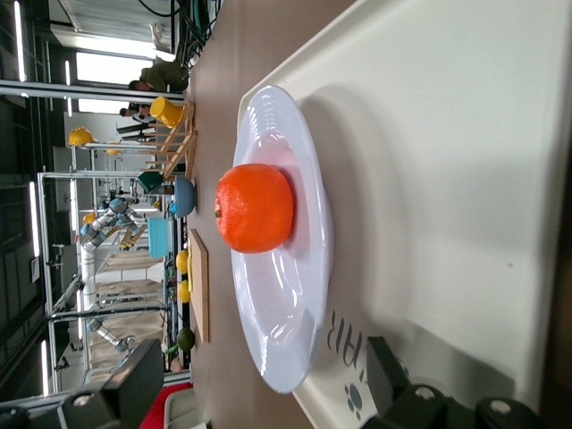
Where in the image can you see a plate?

[286, 296]

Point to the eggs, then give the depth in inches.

I'd need a view that shows the eggs, and this one doesn't.

